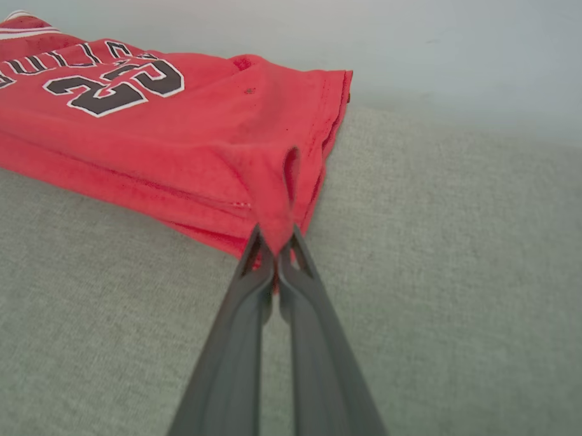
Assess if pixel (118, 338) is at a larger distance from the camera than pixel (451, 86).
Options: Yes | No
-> No
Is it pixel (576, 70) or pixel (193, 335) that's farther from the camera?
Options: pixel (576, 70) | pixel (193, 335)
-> pixel (576, 70)
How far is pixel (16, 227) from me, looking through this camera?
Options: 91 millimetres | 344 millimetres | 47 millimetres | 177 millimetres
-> 177 millimetres
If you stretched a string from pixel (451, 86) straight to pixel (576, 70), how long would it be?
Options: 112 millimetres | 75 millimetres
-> 112 millimetres
